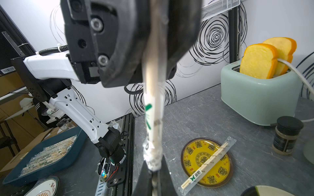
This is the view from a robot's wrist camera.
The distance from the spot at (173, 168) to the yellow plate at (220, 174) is 14.1 centimeters.
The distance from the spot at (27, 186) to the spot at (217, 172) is 83.4 centimeters.
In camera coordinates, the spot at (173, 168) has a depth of 37.7 centimeters.
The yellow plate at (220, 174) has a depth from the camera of 31.3 centimeters.
